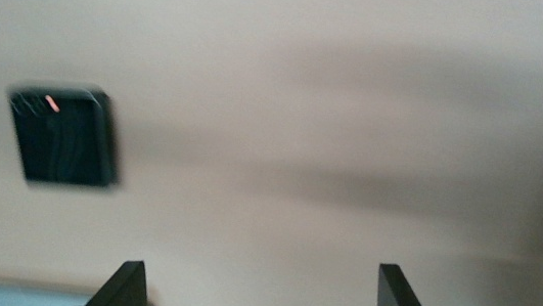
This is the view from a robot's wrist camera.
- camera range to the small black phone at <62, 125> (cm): 31.1
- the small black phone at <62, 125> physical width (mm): 78
